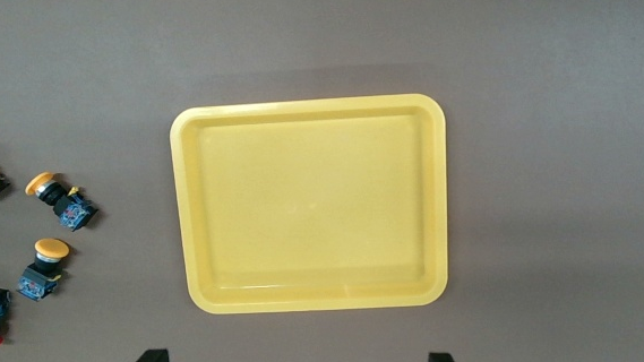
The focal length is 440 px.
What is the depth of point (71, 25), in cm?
54.1
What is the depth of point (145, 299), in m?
0.603
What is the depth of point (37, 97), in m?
0.558
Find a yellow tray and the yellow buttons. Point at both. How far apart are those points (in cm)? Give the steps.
Yellow tray: pixel (315, 208), depth ≈ 57.2 cm
Yellow buttons: pixel (46, 266), depth ≈ 57.1 cm
Offset in the image plane ≈ 36.1 cm
Depth offset = 57.2 − 57.1 = 0.1 cm
Distance = √(offset in the image plane² + depth offset²) = √(36.1² + 0.1²) = 36.1 cm
